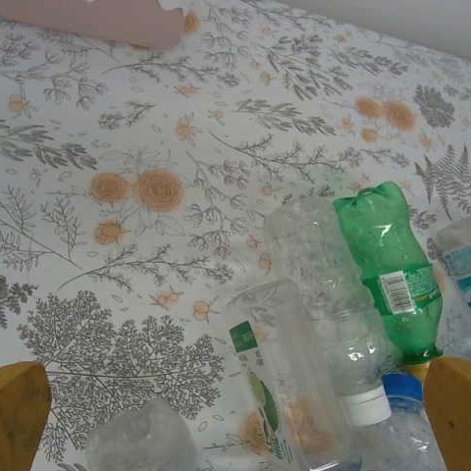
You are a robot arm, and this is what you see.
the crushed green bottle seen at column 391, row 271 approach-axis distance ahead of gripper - 18 cm
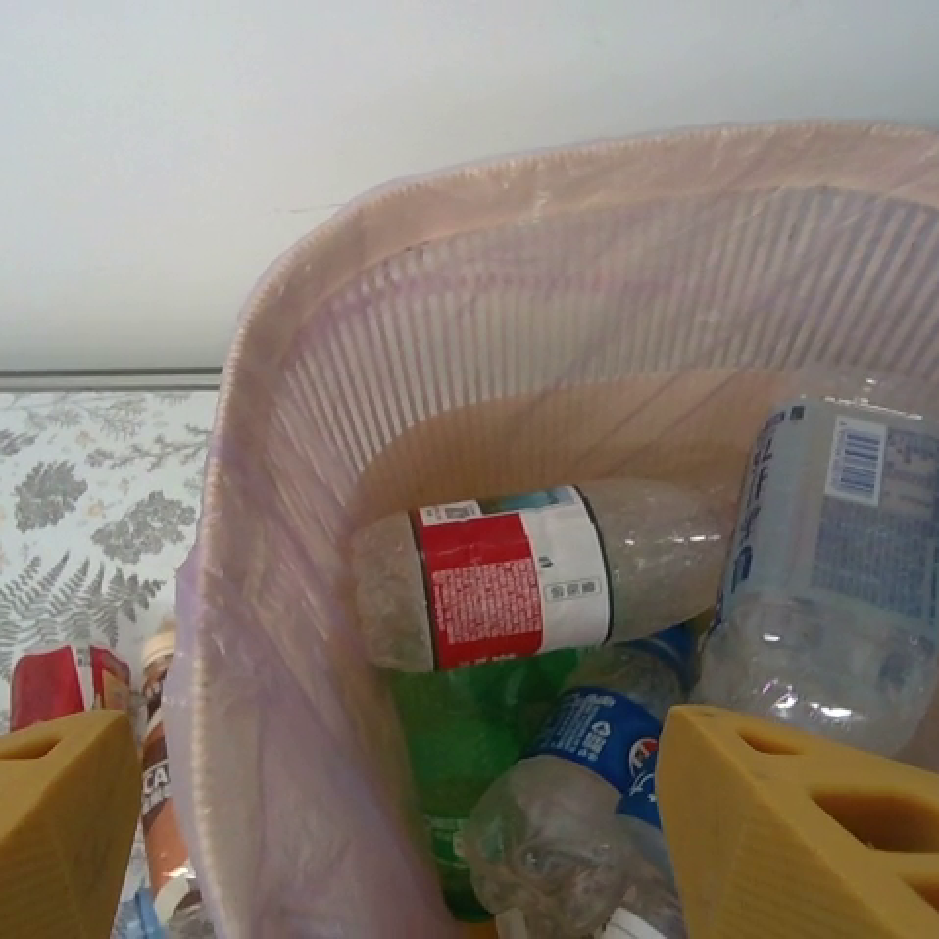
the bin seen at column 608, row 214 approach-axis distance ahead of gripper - 20 cm
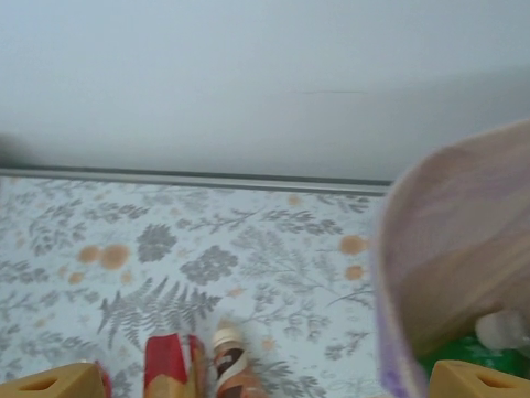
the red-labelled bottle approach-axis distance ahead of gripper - 24 cm
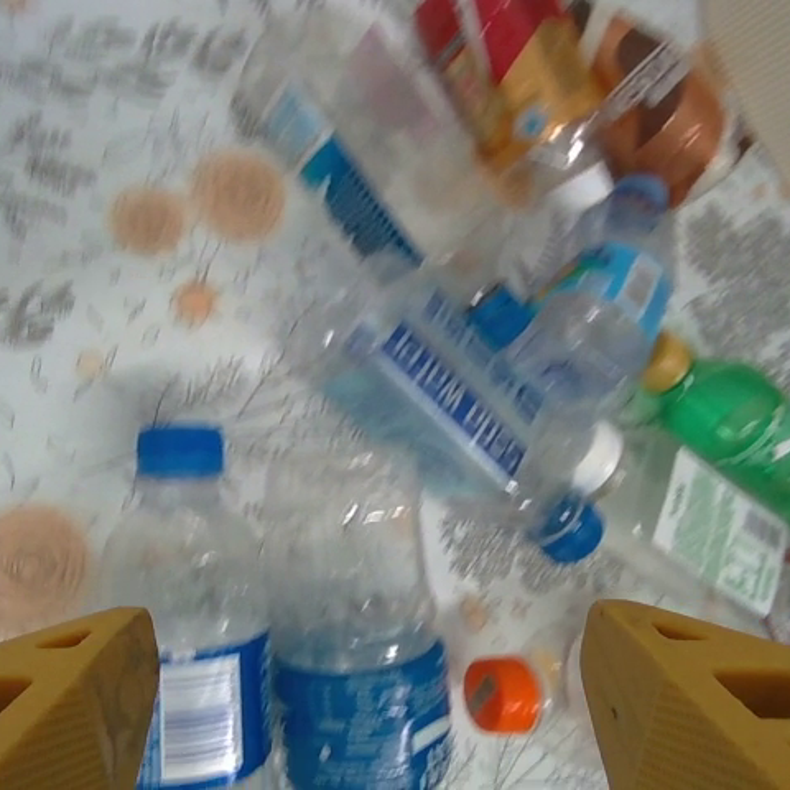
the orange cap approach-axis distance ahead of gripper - 11 cm
